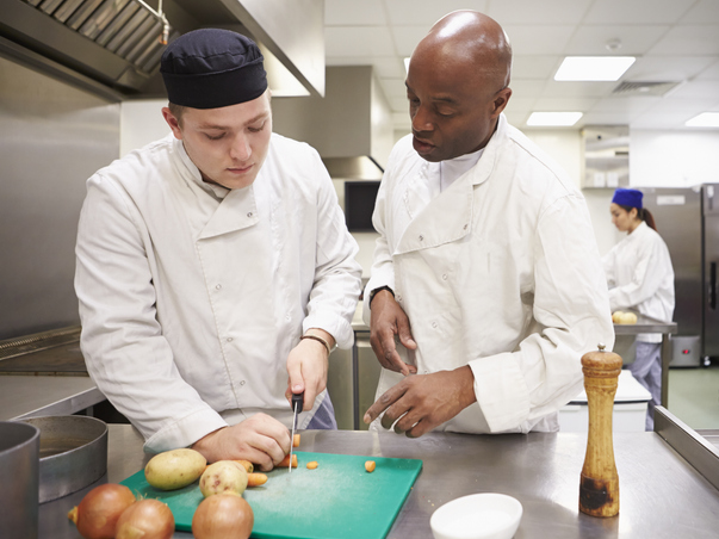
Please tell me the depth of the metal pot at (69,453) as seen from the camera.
92.6 centimeters

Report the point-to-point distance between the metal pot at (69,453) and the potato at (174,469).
14.9 centimeters

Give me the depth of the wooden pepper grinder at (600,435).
85.0 centimeters

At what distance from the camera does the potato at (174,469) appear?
92.6 centimeters

